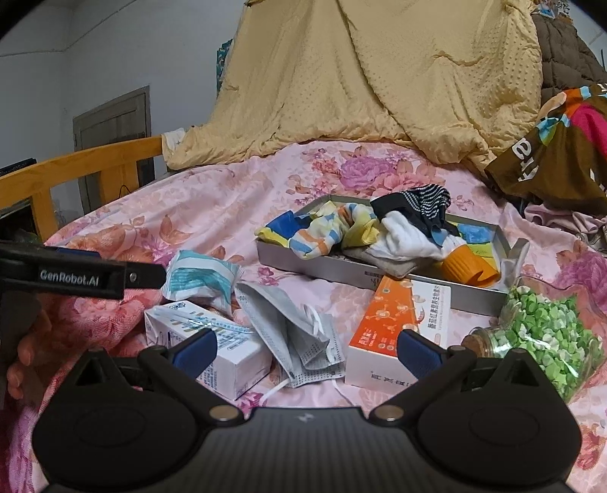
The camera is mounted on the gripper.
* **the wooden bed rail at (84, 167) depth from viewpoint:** 42 cm
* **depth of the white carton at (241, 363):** 18 cm
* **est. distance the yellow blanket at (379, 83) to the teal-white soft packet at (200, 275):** 81 cm
